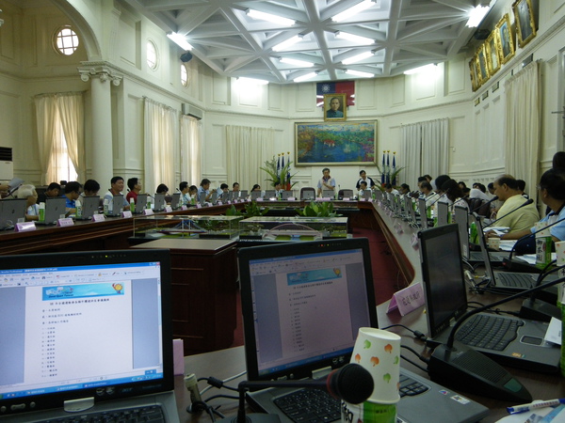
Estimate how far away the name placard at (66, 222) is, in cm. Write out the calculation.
Opposite edges: (57, 223), (74, 222)
Actual span ≈ 18.8 cm
Apparent span = √((74 - 57)² + (223 - 222)²) = 17 px
Focal length ≈ 460 px
Distance = focal length × actual span / apparent span = 460 × 18.8 / 17 = 508.7 cm
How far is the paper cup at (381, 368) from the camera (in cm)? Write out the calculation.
Opposite edges: (375, 328), (374, 403)
Actual span ≈ 9.7 cm
Apparent span = √((375 - 374)² + (403 - 328)²) = 75 px
Distance = focal length × actual span / apparent span = 460 × 9.7 / 75 = 59.5 cm
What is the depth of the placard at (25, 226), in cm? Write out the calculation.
Opposite edges: (15, 227), (35, 225)
Actual span ≈ 18.7 cm
Apparent span = √((35 - 15)² + (227 - 225)²) = 20 px
Distance = focal length × actual span / apparent span = 460 × 18.7 / 20 = 430.1 cm
